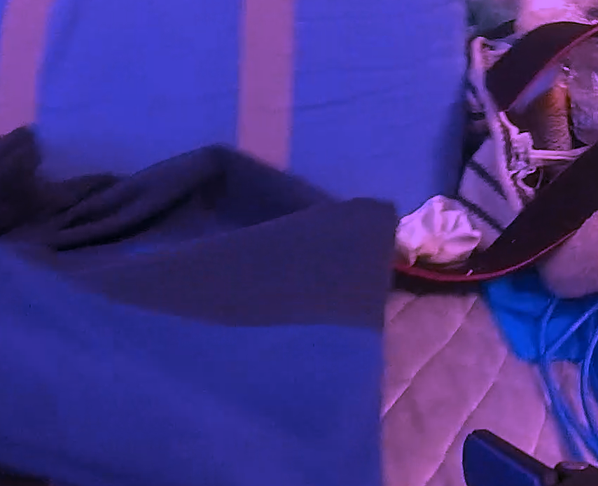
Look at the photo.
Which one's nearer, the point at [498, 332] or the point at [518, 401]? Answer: The point at [518, 401]
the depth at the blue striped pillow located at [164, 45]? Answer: 40.7 centimeters
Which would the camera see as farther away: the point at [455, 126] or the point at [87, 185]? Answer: The point at [455, 126]
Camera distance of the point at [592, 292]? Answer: 36.5 centimeters
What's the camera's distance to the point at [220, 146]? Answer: 39.2 centimeters
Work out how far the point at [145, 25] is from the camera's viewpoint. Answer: 40.0 centimeters
